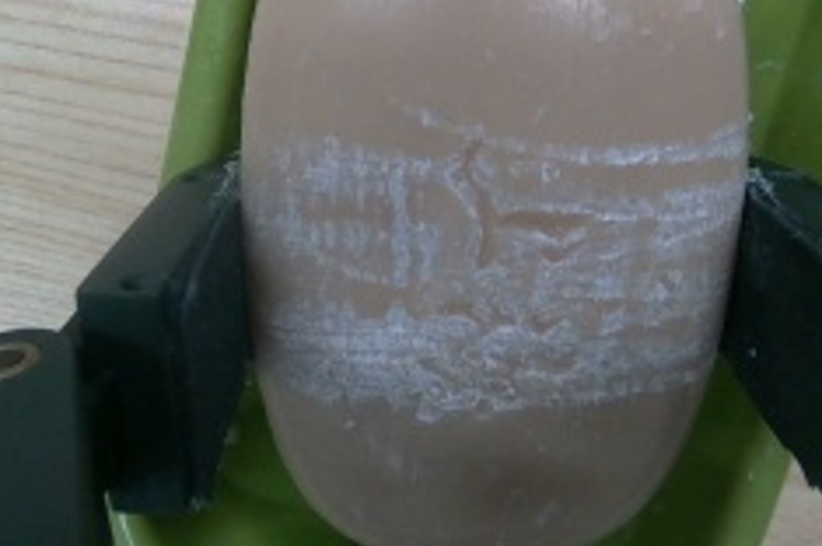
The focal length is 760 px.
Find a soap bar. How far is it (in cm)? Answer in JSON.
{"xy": [494, 134], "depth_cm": 7.2}
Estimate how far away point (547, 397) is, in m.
0.081
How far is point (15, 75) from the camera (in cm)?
12.7
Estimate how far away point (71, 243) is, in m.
0.131
